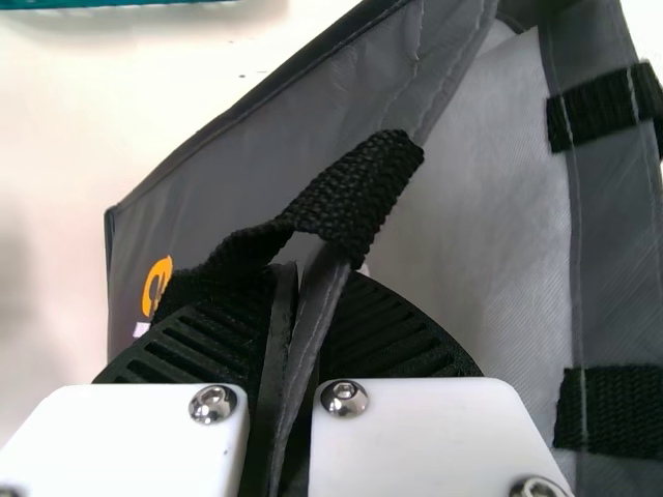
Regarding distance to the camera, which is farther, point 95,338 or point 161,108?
point 161,108

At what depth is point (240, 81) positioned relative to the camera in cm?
54.9

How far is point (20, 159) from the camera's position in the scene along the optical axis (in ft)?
1.40

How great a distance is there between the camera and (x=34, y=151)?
0.43 m

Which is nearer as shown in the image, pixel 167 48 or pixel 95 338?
pixel 95 338

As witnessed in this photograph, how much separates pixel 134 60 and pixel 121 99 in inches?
2.40

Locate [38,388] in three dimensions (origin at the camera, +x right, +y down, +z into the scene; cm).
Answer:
(-27.2, 13.1, 37.3)

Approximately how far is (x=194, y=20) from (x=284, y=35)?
0.416ft

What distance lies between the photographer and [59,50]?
1.561 ft

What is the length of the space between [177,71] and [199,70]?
28mm

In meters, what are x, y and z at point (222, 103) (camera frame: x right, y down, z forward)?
(-0.143, -0.189, 0.528)

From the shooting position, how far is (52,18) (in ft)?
1.59

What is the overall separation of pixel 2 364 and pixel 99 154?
0.23 meters

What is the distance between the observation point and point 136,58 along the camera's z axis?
0.51 metres

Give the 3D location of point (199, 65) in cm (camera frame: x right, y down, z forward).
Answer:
(-17.5, -24.0, 53.4)

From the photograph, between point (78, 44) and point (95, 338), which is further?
point (78, 44)

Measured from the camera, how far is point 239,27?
1.889 feet

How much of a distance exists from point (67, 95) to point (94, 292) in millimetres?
235

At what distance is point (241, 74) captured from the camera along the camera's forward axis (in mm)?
553

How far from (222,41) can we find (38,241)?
0.35 m

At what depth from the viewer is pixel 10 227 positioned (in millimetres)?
404
